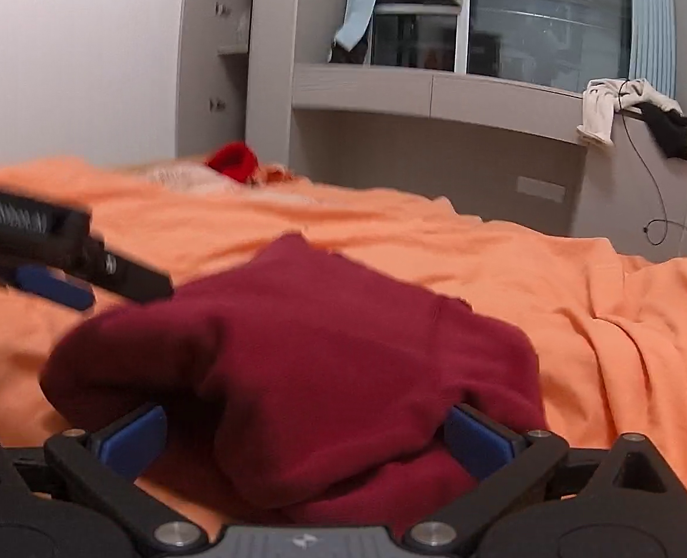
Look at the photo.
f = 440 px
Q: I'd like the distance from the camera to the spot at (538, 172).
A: ~205.6 centimeters
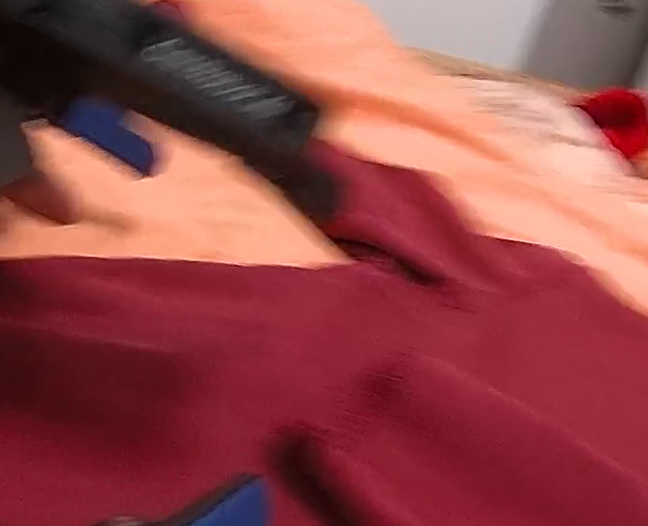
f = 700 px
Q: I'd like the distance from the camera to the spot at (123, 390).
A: ~22.2 centimeters
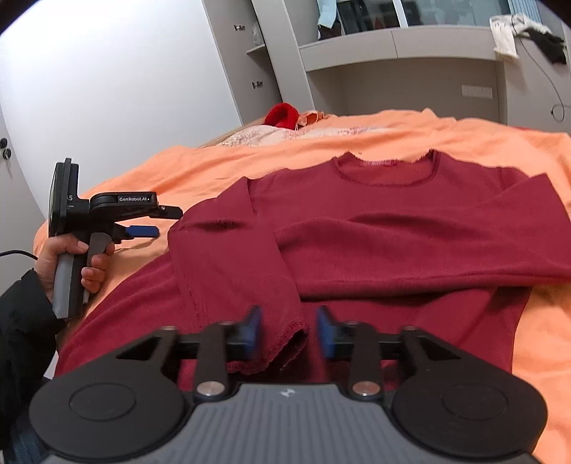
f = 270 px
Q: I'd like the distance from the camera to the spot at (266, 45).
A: ~159.7 centimeters
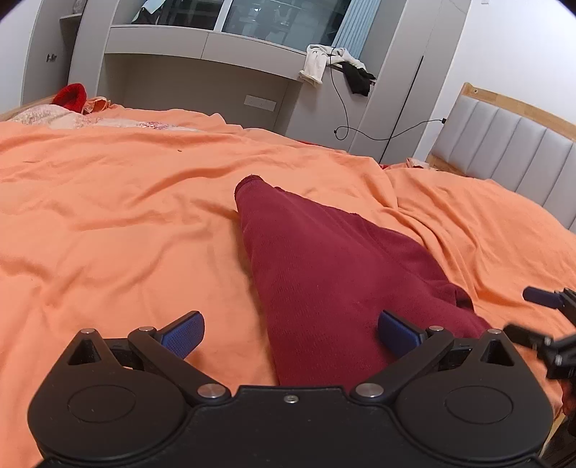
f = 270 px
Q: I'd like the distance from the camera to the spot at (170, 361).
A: ~7.3 centimeters
